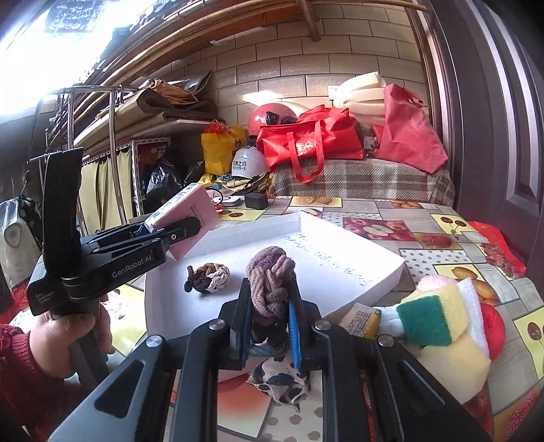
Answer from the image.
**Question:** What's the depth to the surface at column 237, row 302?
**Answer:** Close to 9.2 cm.

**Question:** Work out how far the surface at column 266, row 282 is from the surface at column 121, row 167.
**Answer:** Around 124.6 cm.

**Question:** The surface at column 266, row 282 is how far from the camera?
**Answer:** 10.2 cm, roughly.

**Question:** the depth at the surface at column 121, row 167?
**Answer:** 93.9 cm or so.

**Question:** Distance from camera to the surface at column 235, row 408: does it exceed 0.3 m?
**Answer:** No.

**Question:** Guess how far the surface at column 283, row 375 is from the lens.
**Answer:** Approximately 12.2 cm.

